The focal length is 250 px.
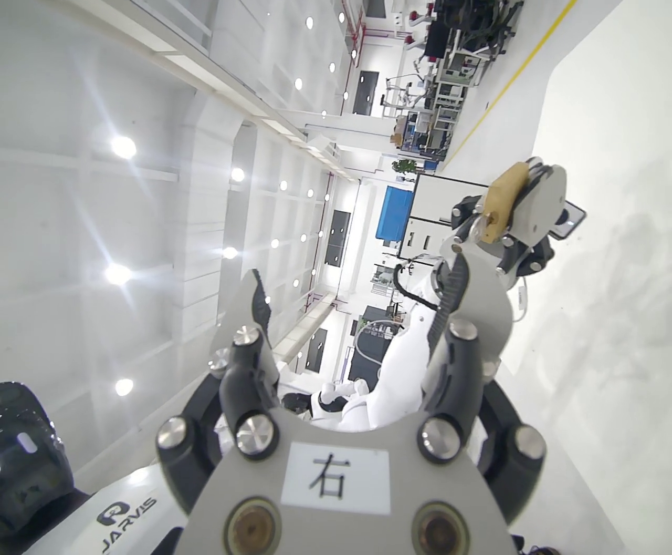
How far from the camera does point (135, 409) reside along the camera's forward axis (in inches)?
124.43

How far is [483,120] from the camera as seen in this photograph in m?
3.719

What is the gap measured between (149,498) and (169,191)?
142.29 inches

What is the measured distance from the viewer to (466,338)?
79 millimetres

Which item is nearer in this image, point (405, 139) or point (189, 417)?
point (189, 417)

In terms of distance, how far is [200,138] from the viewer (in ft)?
10.468

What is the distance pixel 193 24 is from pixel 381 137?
11.236ft

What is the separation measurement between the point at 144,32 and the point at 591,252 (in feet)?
11.249

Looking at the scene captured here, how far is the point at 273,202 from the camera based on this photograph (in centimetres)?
492.9

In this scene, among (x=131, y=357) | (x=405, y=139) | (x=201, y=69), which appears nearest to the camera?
(x=201, y=69)

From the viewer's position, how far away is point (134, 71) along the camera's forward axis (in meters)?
2.427

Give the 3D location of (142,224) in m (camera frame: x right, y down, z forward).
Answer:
(-2.394, -0.435, 2.875)

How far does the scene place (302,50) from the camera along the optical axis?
447.0 centimetres

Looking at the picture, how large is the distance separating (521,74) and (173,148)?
13.365ft

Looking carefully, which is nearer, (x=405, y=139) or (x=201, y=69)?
(x=201, y=69)

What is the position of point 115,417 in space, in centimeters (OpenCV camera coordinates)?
(-294.0, 200.7, 293.2)

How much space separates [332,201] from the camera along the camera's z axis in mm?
6551

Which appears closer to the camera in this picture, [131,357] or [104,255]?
[104,255]

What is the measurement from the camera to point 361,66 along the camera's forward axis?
242.98 inches

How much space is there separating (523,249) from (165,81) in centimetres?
394.3

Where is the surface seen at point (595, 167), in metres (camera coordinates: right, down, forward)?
(0.344, -0.128, 0.330)

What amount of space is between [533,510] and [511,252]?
1.261 feet

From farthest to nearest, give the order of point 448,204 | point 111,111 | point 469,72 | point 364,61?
point 364,61 > point 469,72 > point 111,111 > point 448,204
